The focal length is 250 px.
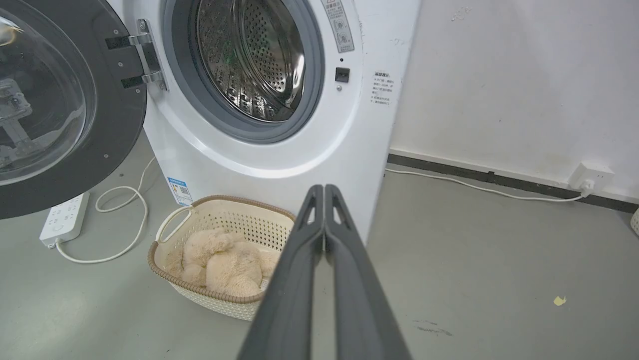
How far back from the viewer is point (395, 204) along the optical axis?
855mm

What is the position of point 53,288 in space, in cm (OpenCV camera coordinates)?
(-66.9, 28.2, 58.5)

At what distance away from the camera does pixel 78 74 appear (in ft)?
1.31

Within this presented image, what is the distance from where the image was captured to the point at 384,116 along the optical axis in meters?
0.39

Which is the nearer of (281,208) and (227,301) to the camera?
(227,301)

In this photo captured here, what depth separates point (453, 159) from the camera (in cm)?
92.5

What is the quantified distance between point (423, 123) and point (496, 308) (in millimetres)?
607

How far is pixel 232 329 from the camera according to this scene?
527 mm

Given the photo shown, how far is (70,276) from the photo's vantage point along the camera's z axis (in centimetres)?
61.4

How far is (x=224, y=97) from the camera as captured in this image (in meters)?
0.60

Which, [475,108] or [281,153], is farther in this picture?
[475,108]

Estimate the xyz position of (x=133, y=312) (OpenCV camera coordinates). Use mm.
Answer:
(-422, 312, 548)

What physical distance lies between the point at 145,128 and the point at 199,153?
6.50 inches

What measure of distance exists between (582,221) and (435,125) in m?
0.59

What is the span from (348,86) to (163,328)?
2.067ft

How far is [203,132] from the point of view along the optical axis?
58.1 cm

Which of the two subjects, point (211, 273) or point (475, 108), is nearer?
point (211, 273)

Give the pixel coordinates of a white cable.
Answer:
(102, 260)
